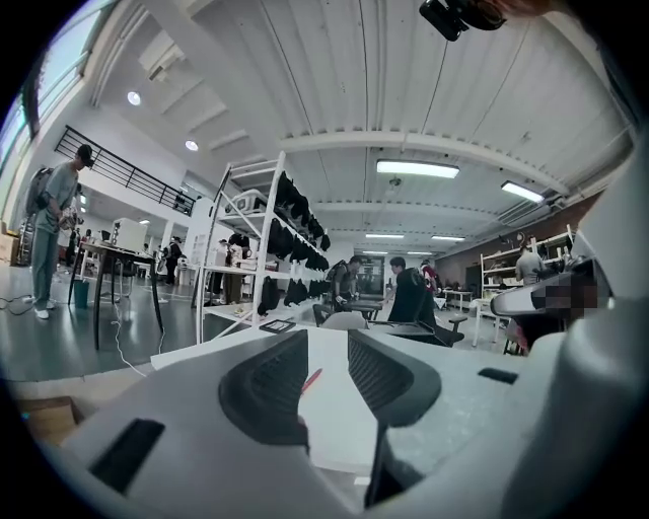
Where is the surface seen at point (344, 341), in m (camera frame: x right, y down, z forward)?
(0.068, 0.342, 0.557)

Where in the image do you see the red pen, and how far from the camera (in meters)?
[311,380], 0.286 meters

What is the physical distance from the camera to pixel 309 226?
6.098 feet

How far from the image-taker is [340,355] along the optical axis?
0.436 m

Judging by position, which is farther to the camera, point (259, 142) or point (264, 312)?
point (259, 142)

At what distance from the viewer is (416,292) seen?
1.065 m

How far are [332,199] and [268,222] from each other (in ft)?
8.864

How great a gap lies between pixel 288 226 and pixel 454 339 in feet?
6.073

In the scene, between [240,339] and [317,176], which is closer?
[240,339]

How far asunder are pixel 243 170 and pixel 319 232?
1.226 m

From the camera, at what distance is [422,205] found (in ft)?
10.257

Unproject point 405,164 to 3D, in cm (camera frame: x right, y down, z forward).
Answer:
(99.0, -115.6, 165.0)

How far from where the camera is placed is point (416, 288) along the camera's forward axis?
1.076 metres

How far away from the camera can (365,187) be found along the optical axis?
2.812 m

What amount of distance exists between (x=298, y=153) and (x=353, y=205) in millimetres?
1749

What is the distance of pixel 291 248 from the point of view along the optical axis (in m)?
1.211

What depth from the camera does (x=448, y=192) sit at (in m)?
2.477

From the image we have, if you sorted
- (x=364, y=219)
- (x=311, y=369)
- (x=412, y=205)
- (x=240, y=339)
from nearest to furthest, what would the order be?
(x=311, y=369) < (x=240, y=339) < (x=412, y=205) < (x=364, y=219)
